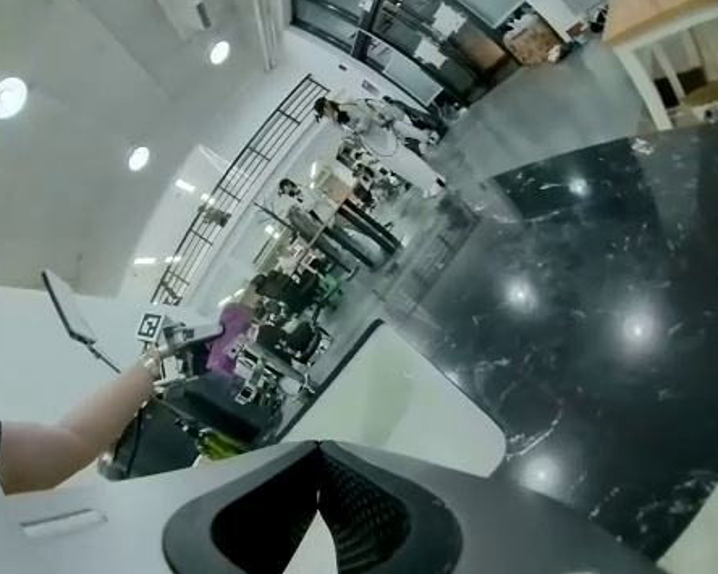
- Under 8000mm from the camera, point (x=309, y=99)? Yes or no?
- yes
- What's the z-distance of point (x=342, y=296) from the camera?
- 3246mm
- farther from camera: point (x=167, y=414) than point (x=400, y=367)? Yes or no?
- yes
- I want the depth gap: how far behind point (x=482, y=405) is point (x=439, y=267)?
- 190mm
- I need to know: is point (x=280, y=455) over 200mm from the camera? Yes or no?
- no
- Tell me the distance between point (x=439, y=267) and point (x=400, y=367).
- 146mm
